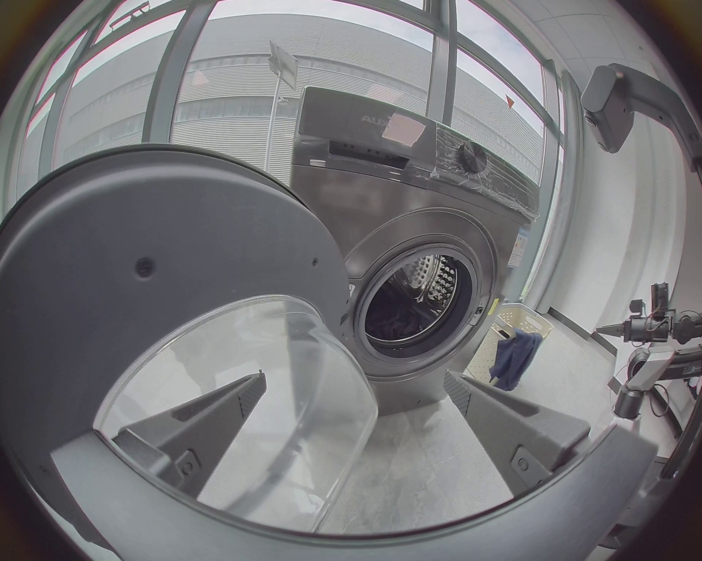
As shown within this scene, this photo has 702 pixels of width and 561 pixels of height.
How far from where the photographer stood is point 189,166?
0.056 meters

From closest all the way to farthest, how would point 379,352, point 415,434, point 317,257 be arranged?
1. point 317,257
2. point 379,352
3. point 415,434

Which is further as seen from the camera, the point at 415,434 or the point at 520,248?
the point at 415,434

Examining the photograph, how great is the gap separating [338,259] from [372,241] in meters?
0.115

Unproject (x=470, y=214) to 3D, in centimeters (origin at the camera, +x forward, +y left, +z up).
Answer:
(31.8, -22.9, 12.5)

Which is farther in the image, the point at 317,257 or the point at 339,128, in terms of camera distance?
the point at 339,128

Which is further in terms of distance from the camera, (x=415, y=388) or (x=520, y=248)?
(x=415, y=388)

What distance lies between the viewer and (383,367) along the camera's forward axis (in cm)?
45.5

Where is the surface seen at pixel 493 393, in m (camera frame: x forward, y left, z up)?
(0.061, -0.061, -0.049)

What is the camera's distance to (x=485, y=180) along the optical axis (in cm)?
28.6

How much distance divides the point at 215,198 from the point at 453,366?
2.259 ft

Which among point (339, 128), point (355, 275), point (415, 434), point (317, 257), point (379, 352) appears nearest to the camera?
point (317, 257)

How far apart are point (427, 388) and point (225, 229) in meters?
0.690

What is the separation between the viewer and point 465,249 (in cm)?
36.0

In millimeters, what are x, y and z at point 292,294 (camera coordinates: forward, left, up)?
(149, 47, -12)

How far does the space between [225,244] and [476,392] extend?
13.3cm

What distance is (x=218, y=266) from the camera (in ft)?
0.261

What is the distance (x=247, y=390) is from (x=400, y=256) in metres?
0.303

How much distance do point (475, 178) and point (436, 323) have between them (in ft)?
1.325

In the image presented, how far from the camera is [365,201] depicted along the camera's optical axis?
10.73 inches

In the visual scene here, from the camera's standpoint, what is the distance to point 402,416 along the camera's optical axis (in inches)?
23.57

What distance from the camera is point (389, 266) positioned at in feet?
1.095

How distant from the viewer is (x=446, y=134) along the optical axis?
0.248m
